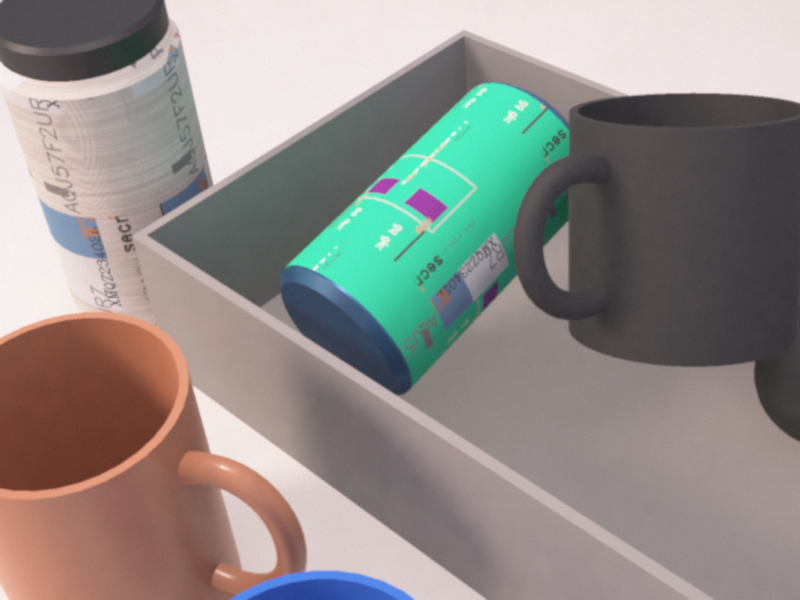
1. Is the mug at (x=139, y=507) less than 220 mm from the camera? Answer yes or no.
no
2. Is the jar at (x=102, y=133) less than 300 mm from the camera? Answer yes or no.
no
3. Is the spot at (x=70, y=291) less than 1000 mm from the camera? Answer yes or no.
yes
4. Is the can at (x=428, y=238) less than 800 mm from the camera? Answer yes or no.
yes
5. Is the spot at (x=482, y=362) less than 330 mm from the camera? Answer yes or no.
no
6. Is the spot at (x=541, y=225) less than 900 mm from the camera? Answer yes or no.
yes
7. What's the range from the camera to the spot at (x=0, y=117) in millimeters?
Roughly 706 mm.
